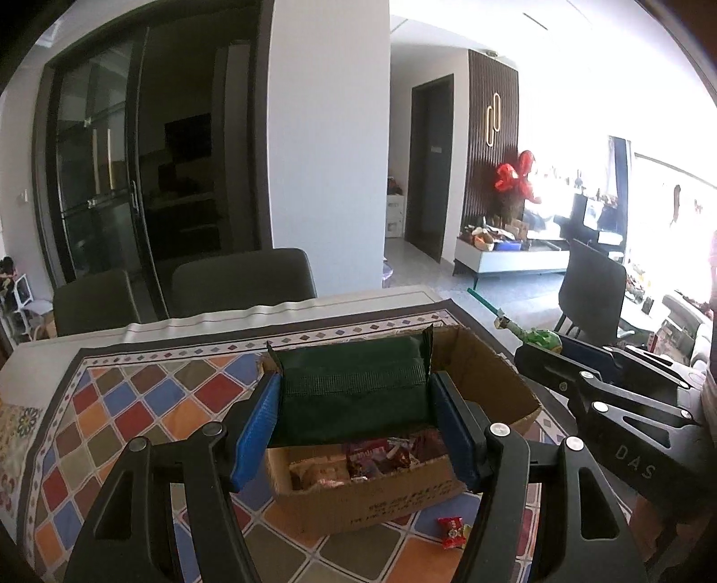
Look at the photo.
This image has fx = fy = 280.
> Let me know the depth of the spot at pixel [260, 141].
104.3 cm
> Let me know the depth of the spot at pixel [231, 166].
122.0 cm
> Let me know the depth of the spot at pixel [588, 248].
89.8 cm
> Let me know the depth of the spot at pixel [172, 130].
219.0 cm
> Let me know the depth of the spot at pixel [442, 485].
19.8 cm
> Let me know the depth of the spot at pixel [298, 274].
68.0 cm
